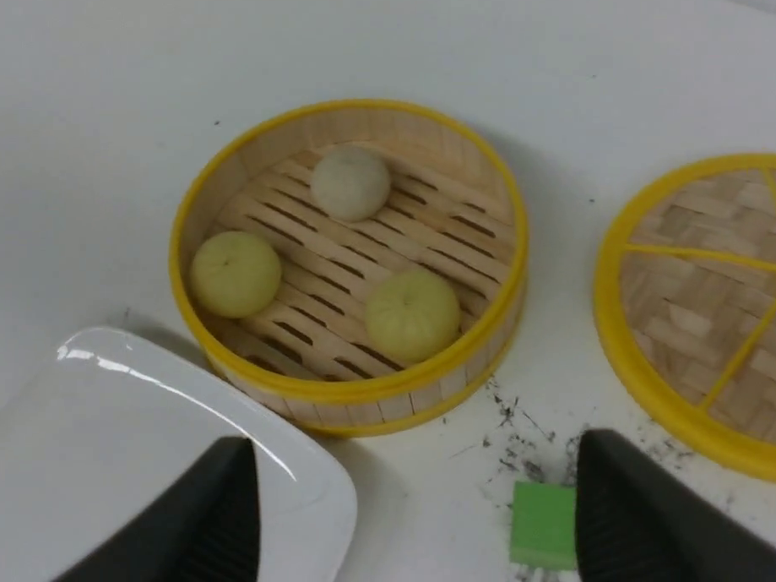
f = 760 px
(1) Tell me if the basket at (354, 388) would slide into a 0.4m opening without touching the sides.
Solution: Yes
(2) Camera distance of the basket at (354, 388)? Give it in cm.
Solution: 40.8cm
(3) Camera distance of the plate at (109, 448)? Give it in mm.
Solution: 473mm
